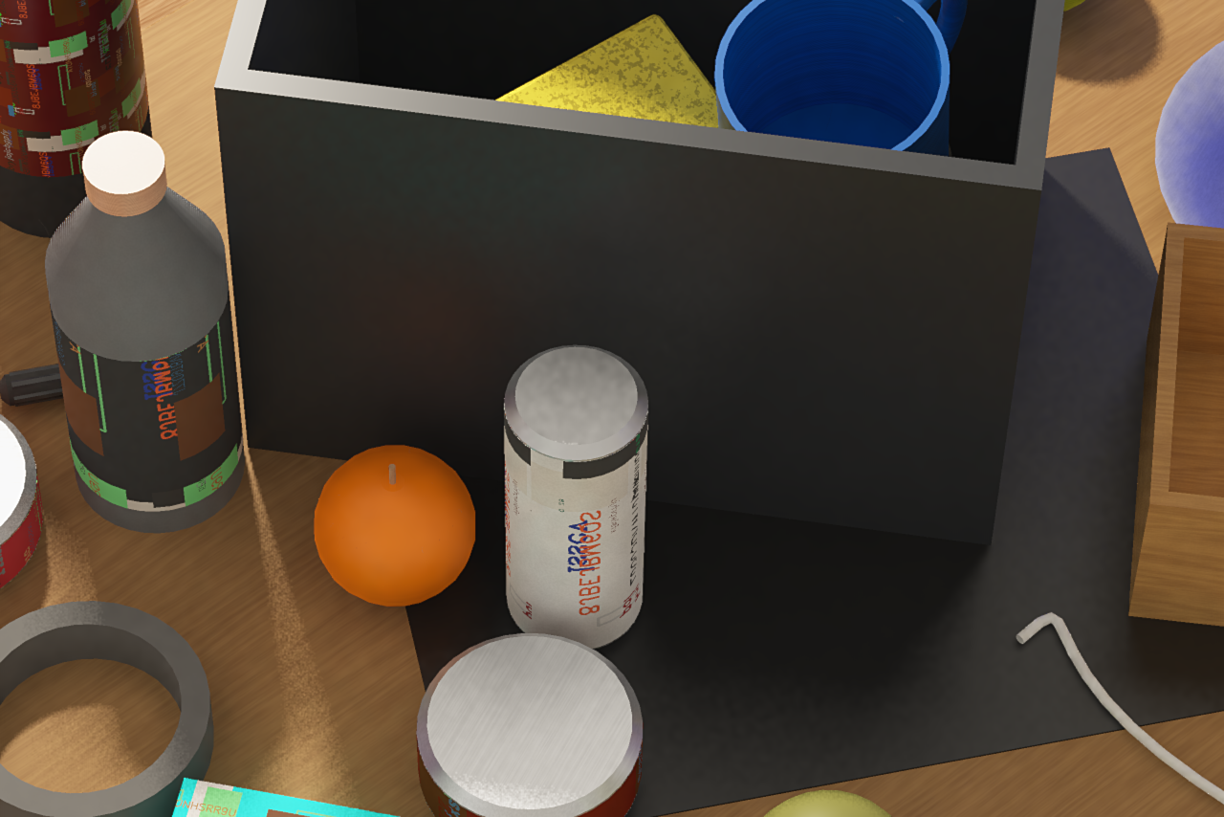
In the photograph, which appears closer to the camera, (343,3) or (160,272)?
(160,272)

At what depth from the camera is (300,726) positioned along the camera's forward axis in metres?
1.67

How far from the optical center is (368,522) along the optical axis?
1663 mm

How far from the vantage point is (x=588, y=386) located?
5.257 feet

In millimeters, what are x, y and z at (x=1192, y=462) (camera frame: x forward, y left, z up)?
(1748, -233, -22)

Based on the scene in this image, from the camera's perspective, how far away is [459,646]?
1694 millimetres

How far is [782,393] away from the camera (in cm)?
166.8

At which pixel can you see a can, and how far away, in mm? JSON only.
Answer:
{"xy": [575, 494], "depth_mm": 1604}

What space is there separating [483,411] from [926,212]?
225 millimetres

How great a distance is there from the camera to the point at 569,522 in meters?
1.62

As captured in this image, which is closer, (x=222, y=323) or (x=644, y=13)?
(x=222, y=323)

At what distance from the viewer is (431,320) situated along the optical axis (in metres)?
1.66

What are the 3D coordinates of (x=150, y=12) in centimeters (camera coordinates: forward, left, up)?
(279.4, 29.6, 25.4)

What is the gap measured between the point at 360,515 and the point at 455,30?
253mm

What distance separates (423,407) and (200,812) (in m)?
0.19

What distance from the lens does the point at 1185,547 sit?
1666 mm

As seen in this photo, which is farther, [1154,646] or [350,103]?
[1154,646]

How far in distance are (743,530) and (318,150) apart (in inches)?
9.96
